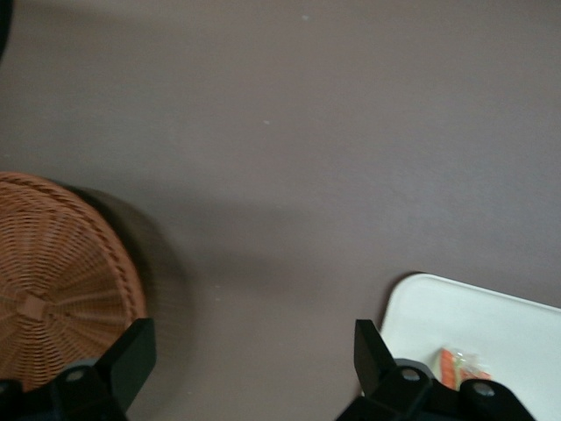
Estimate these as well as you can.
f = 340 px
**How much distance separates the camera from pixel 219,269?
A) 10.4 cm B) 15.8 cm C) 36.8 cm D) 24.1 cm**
C)

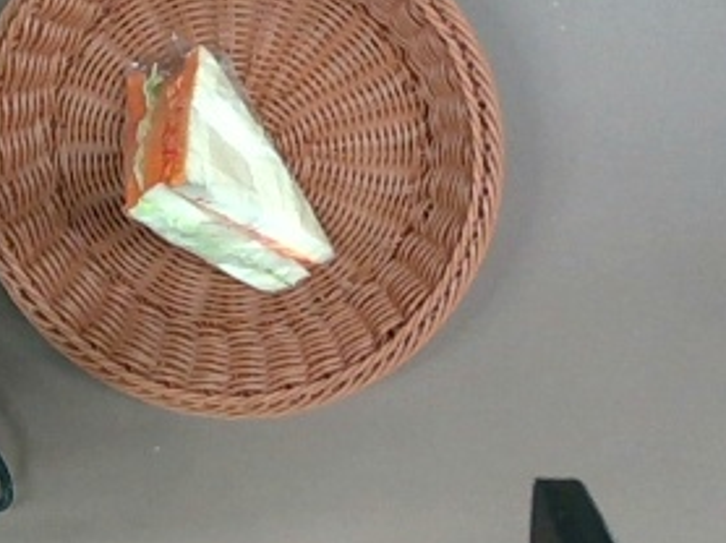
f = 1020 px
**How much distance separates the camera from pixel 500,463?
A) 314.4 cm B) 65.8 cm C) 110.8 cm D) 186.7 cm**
B)

